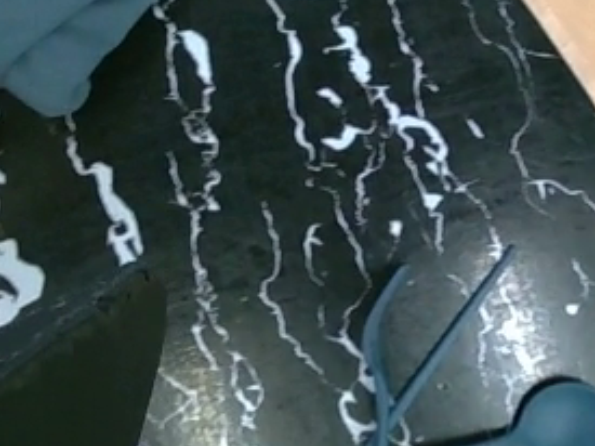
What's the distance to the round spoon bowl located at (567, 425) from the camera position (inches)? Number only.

14.6

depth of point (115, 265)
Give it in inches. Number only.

15.6

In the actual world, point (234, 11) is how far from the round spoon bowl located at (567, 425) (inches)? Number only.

9.6

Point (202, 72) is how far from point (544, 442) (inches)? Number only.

9.1

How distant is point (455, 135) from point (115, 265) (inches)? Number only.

6.5

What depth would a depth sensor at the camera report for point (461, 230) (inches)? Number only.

15.2

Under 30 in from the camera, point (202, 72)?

Yes

